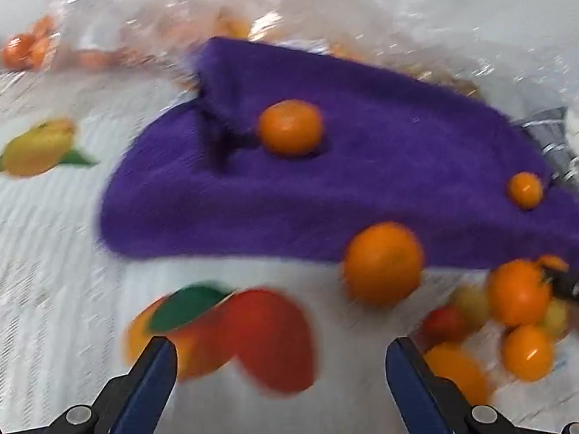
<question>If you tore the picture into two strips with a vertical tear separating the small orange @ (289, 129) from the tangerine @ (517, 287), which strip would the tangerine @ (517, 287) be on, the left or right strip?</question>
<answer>Right.</answer>
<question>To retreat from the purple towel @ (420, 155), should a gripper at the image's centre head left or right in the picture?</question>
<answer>Left.</answer>
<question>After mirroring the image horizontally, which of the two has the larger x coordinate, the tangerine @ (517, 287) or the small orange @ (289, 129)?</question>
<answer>The small orange.</answer>
